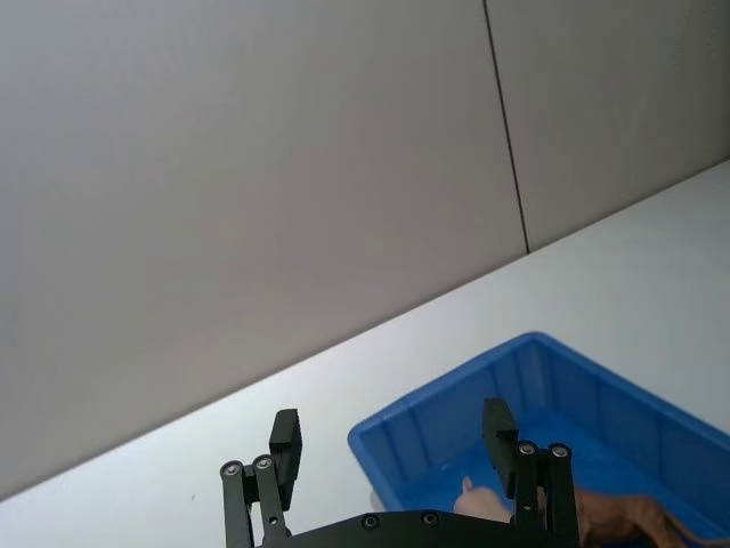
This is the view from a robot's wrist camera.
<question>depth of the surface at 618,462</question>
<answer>31.4 centimetres</answer>
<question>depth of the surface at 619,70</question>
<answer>62.6 centimetres</answer>
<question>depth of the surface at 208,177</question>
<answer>47.6 centimetres</answer>
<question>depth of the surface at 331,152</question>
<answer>51.7 centimetres</answer>
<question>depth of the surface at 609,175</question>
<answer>67.3 centimetres</answer>
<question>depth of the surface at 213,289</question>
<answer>50.9 centimetres</answer>
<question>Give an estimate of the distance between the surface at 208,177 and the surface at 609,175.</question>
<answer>57.1 centimetres</answer>
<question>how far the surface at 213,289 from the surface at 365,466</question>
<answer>29.7 centimetres</answer>
